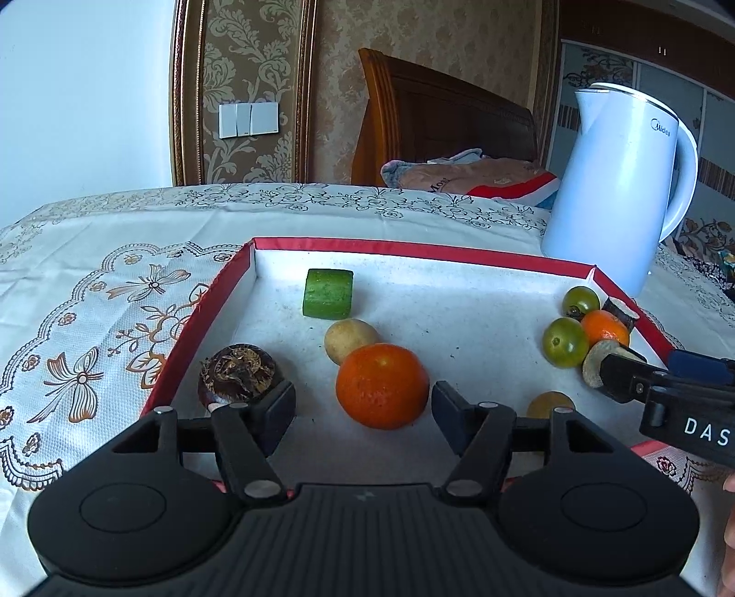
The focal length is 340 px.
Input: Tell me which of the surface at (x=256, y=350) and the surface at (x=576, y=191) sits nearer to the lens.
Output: The surface at (x=256, y=350) is nearer the lens.
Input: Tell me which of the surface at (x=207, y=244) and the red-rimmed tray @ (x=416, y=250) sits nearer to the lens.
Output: The red-rimmed tray @ (x=416, y=250) is nearer the lens.
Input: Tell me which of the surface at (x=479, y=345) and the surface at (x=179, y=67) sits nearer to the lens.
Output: The surface at (x=479, y=345) is nearer the lens.
